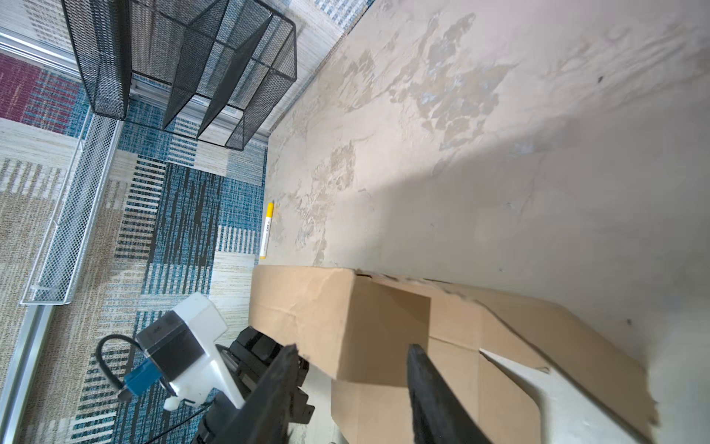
[request] How far is the surface at (x=391, y=214) located from the surface at (x=355, y=103)? Use mm. Use a full sentence.
[reply] The straight-line distance between the surface at (x=391, y=214) and the surface at (x=355, y=103) is 216 millimeters.
[request] Depth check: which is nearer the camera, the surface at (x=355, y=103) or the surface at (x=497, y=46)? Use a full sentence.
[reply] Of the surface at (x=355, y=103) and the surface at (x=497, y=46), the one in front from the camera's view is the surface at (x=497, y=46).
[request] Estimate how far from the lens the surface at (x=391, y=214) is. Use mm. Use a full sentence.
[reply] From the look of it, the surface at (x=391, y=214) is 326 millimeters from the camera.
[request] How much greater is the camera distance to the surface at (x=482, y=94) than to the surface at (x=549, y=176)? Use mm. Use a full sentence.
[reply] The front-to-back separation from the surface at (x=549, y=176) back to the surface at (x=482, y=94) is 54 millimeters.
[request] How distant is the surface at (x=549, y=176) from the surface at (x=482, y=94)? Use mm. Use a full sentence.
[reply] The direct distance between the surface at (x=482, y=94) and the surface at (x=549, y=176) works out to 105 millimeters.
[request] camera to the surface at (x=312, y=272) distance pls
Use mm. Use a full sentence.
[reply] The surface at (x=312, y=272) appears at a camera distance of 164 millimeters.
